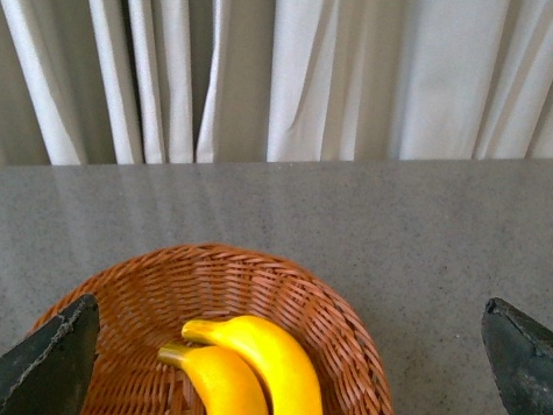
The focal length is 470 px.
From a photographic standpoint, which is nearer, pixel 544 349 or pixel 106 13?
pixel 544 349

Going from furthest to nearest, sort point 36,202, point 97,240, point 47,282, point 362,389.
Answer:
point 36,202 → point 97,240 → point 47,282 → point 362,389

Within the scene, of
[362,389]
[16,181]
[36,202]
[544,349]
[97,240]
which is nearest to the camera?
[544,349]

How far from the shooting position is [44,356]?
0.246 feet

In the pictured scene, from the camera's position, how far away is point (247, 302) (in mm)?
381

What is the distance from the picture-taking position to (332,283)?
0.444 metres

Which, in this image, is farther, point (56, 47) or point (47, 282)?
point (56, 47)

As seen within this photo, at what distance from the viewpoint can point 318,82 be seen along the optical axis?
56.4 cm

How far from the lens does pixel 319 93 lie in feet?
1.881

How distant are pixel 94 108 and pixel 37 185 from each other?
131 mm

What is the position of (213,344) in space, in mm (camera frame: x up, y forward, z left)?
(-102, 342, 47)

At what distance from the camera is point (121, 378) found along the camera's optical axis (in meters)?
0.338

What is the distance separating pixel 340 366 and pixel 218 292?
0.121 meters

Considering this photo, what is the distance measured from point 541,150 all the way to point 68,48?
649mm

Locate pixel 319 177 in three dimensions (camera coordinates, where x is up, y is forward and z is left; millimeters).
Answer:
(39, 609, -56)

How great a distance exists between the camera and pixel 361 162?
64.7 centimetres

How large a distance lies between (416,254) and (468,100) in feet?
0.767

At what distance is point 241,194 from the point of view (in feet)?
1.887

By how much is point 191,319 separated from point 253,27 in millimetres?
359

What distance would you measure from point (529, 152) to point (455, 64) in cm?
18.4

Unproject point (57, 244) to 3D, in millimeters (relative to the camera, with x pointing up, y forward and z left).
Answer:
(-40, 490, 237)

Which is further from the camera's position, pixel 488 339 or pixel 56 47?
pixel 56 47

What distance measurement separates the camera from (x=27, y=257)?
47.1 cm
